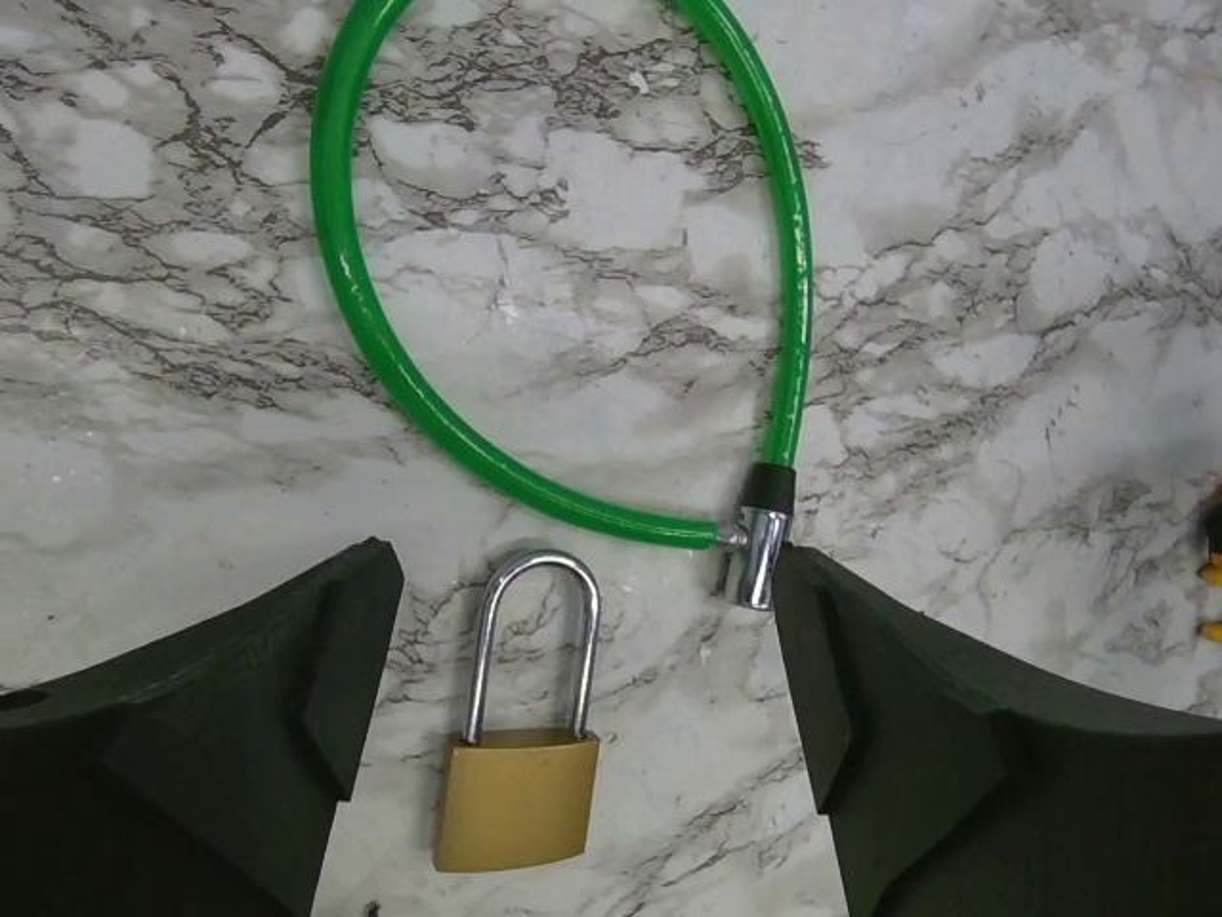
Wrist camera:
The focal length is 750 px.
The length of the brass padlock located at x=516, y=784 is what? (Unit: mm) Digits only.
115
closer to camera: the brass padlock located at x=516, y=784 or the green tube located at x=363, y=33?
green tube
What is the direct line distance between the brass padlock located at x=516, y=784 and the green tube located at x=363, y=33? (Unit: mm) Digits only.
248
